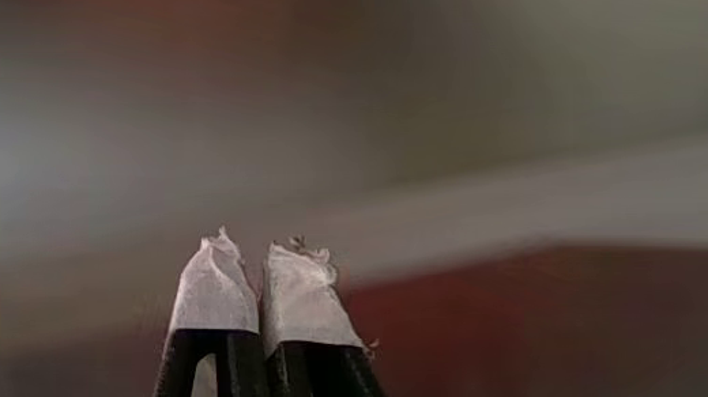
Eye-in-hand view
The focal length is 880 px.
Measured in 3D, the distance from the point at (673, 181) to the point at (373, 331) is 16.6 cm.
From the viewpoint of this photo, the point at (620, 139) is 45.5 cm away.
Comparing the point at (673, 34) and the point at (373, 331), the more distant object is the point at (373, 331).
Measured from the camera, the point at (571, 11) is 42.3 cm away.
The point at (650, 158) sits 45.9 cm from the camera.
